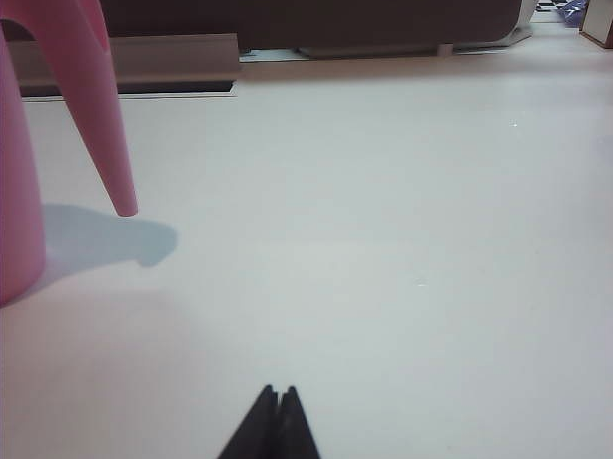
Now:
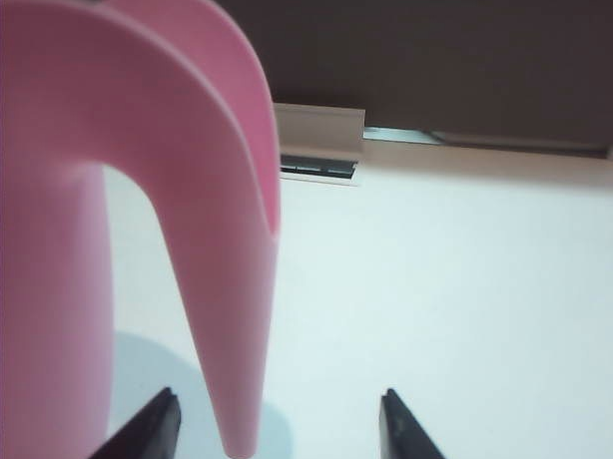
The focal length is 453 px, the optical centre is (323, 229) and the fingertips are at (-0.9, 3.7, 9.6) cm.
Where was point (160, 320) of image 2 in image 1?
[77, 189]
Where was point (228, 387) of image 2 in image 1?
[102, 144]
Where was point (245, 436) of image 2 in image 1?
[123, 194]
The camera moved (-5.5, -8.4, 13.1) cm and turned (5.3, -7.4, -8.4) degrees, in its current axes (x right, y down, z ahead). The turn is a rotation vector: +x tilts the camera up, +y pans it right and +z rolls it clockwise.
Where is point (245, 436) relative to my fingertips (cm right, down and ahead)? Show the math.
In image 1: (123, 194)
Lens distortion: small
Without the rotation = (123, 194) rotated by (-5.3, 7.4, 8.4) degrees = (194, 213)
Parallax in y = 213 - 436 = -223 px
Pixels from centre = 213 - 229 = -16 px
Depth = (focal length × move down - pixels from centre × move ahead) / parallax = (453 × (-8.4) - (-16) × 13.1) / (-223) = (-3805.2 - (-209.6)) / (-223) = -3595.6 / (-223) = 16.1 cm
Right of the camera = (x - centre x) × depth / focal length = (245 - 323) × 16.1 / 453 = -2.8 cm
Down from the camera = (y - centre y) × depth / focal length = (436 - 229) × 16.1 / 453 = 7.4 cm
From the fingertips = (right, down, depth) - fingertips = (-2.8, 7.4, 16.1) - (-0.9, 3.7, 9.6) = (-1.9, 3.7, 6.5) cm
Between the fingers? no
